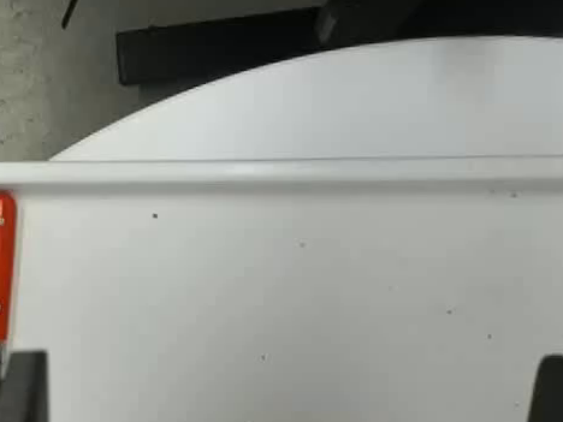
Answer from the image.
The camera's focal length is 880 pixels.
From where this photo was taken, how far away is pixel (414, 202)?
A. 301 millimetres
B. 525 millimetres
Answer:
B
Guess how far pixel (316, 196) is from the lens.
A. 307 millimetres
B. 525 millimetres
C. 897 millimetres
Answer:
B
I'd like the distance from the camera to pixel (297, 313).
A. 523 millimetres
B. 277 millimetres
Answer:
A
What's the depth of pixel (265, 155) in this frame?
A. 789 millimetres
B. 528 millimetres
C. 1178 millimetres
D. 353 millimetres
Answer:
B
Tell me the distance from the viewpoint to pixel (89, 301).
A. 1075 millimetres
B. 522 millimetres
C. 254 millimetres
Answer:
B
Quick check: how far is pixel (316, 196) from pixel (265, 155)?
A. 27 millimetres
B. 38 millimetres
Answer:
B
